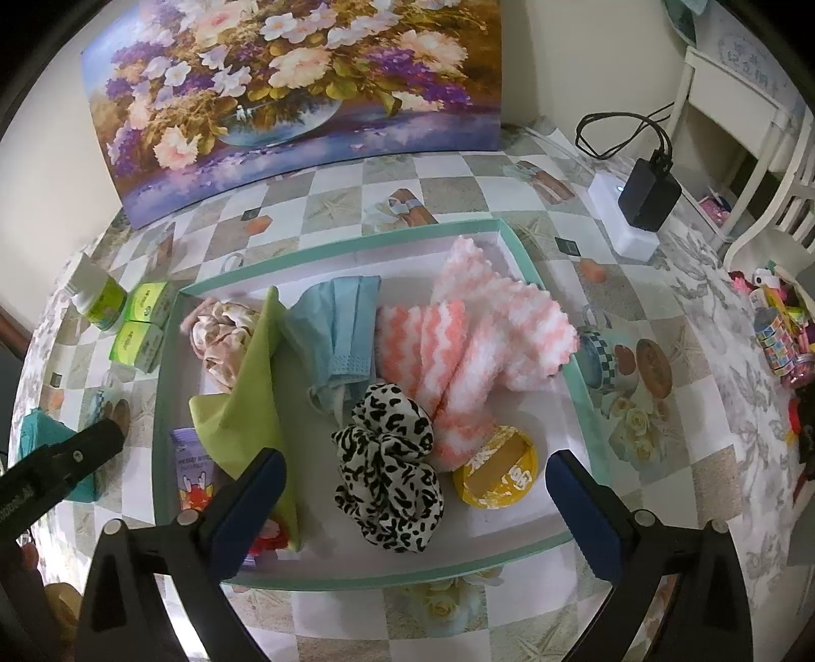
Input: If I want to set a napkin beside the black charger on the side away from the yellow round pack near (496, 473), which side of the black charger is that in the image, left or right?
Output: right
Input: After a horizontal flip of the picture, which one should I tell a viewer is the leftmost, the floral pink scrunchie near (221, 331) or the leopard scrunchie near (389, 458)?
Output: the leopard scrunchie
Input: When handing tools across in bottom-to-top image order, which of the floral pink scrunchie near (221, 331) or the black charger passes over first?
Output: the floral pink scrunchie
Input: If the floral pink scrunchie near (221, 331) were moved to the other side of the black charger, which way would it travel in the picture, right or left?
Output: right
Input: Pick the item nearer the photo's left edge: the purple wipes pack near (190, 473) or the blue face mask?
Output: the purple wipes pack
